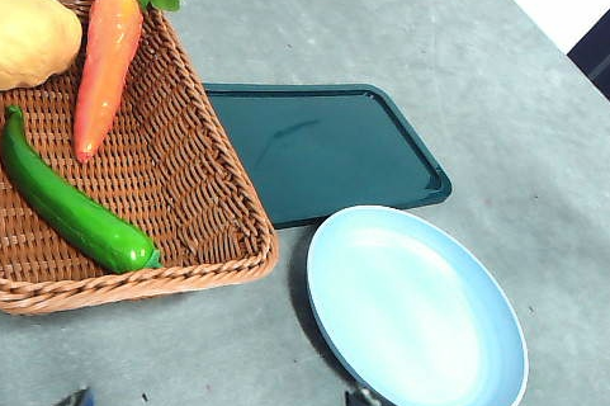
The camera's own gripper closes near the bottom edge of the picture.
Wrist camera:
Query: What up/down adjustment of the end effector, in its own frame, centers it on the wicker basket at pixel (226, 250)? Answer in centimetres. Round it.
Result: down by 4 cm
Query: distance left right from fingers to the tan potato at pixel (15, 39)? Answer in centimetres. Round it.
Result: left by 14 cm
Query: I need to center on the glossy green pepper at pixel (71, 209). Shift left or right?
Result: left
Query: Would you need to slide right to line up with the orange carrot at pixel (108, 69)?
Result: no
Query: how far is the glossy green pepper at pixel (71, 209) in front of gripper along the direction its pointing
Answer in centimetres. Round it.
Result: 23 cm
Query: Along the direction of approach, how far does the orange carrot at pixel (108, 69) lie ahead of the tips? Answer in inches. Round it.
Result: 13 in
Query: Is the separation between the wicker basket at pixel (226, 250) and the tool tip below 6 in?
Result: no
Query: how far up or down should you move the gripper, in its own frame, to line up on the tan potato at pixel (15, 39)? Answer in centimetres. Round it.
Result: up by 9 cm
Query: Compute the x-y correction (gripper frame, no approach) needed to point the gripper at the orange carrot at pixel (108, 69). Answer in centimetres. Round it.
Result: left by 8 cm, up by 7 cm
